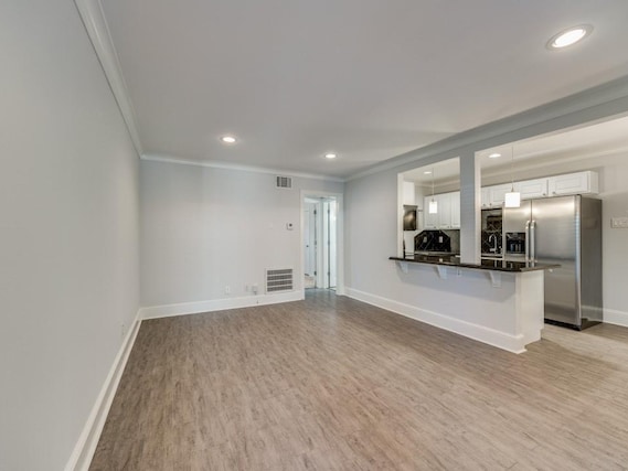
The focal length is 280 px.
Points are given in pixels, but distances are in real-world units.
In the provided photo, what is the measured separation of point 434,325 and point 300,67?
3.61 meters

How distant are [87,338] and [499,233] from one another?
18.3 ft

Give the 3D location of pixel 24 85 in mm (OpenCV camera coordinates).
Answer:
(-1025, -532, 990)

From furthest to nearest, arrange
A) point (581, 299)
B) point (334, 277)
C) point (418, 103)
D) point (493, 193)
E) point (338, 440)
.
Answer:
1. point (334, 277)
2. point (493, 193)
3. point (581, 299)
4. point (418, 103)
5. point (338, 440)

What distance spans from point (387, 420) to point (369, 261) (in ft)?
11.1

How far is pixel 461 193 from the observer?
11.7ft

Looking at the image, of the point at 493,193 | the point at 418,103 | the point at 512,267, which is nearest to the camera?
the point at 418,103

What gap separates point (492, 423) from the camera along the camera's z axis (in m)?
1.90

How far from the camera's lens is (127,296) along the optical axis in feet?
10.0

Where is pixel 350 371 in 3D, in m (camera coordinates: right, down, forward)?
(0.35, 1.29, 2.62)

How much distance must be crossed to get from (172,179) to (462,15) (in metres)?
4.24

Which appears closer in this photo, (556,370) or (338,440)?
(338,440)

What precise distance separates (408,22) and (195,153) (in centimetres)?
350

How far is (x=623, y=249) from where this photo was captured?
12.7 ft

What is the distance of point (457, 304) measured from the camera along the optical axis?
3.64m

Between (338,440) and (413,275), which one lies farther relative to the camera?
(413,275)

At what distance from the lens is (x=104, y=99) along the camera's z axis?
2.05 m

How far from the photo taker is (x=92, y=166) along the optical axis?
177 centimetres

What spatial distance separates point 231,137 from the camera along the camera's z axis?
3.49 meters

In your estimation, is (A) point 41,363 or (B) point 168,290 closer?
(A) point 41,363

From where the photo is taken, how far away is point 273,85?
230 centimetres

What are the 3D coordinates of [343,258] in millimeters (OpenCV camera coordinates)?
(636, 492, 5817)

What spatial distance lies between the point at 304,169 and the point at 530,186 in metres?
3.81
